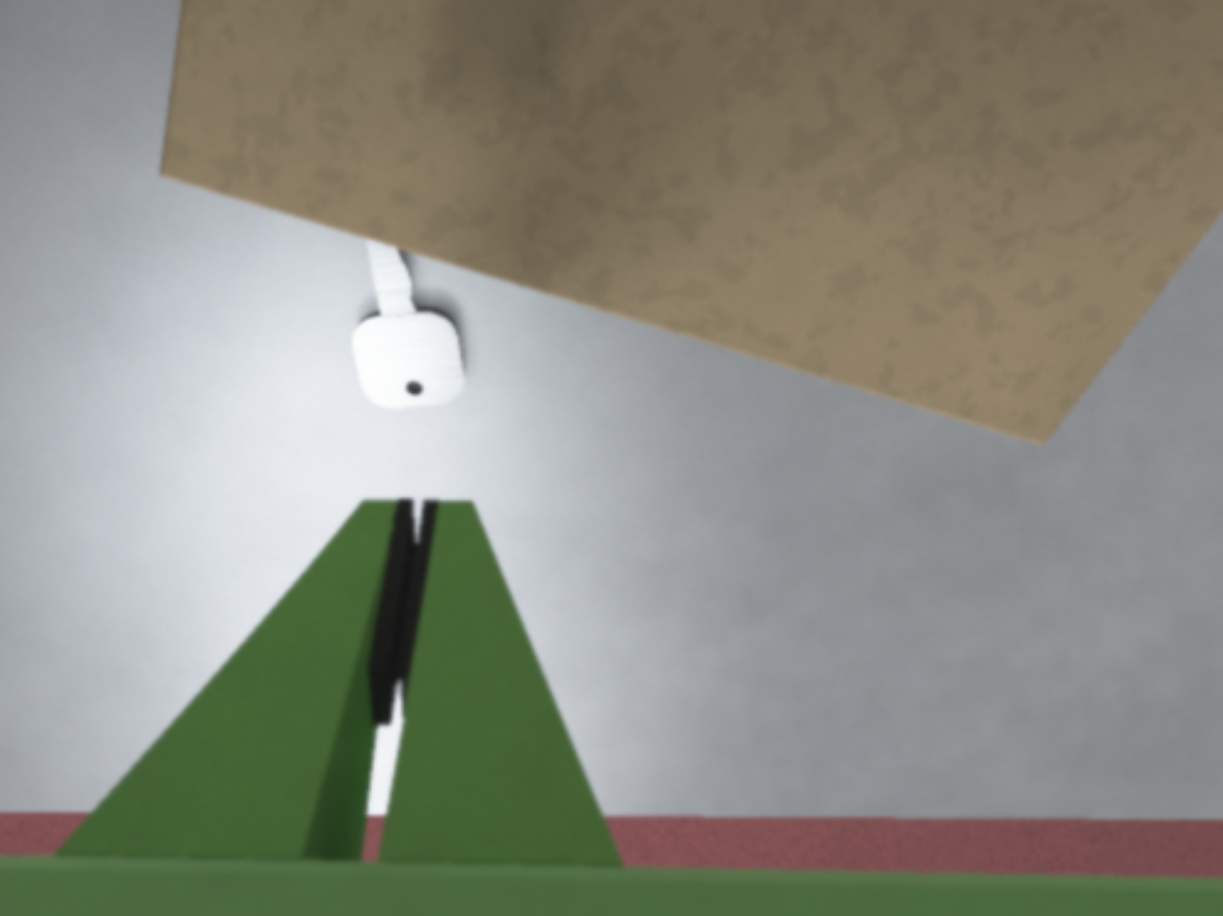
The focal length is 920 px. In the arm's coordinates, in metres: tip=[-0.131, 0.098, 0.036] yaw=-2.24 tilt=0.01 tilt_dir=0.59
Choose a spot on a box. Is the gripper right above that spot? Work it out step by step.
Box: at (761, 55)
Spot straight below the gripper: (465, 251)
Gap right in the picture ≈ 0.038 m
Gap up in the picture ≈ 0.048 m
Picture right, in the arm's axes = (cos(yaw), sin(yaw)) = (cos(-2.24), sin(-2.24)) = (-0.620, -0.784)
Picture up, in the arm's axes = (-sin(yaw), cos(yaw)) = (0.784, -0.620)
Move = gap right · picture right + gap up · picture up = 0.038 · (-0.620, -0.784) + 0.048 · (0.784, -0.620) = (0.014, -0.060) m
Target = tip + move = (-0.131, 0.098) + (0.014, -0.060) = (-0.117, 0.038) m
Distance to move = √(0.014² + (-0.060)²) = 0.062 m
Lined up (within 0.02 m)? 0.062 ≥ 0.02, so no
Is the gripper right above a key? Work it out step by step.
Key: at (407, 340)
Spot straight below the gripper: (465, 251)
Gap right in the picture ≈ -0.011 m
Gap up in the picture ≈ -0.018 m
Picture right, in the arm's axes = (cos(yaw), sin(yaw)) = (cos(-2.24), sin(-2.24)) = (-0.620, -0.784)
Picture up, in the arm's axes = (-sin(yaw), cos(yaw)) = (0.784, -0.620)
Move = gap right · picture right + gap up · picture up = -0.011 · (-0.620, -0.784) + (-0.018) · (0.784, -0.620) = (-0.007, 0.020) m
Target = tip + move = (-0.131, 0.098) + (-0.007, 0.020) = (-0.138, 0.118) m
Distance to move = √((-0.007)² + 0.020²) = 0.021 m
Lined up (within 0.02 m)? 0.021 ≥ 0.02, so no
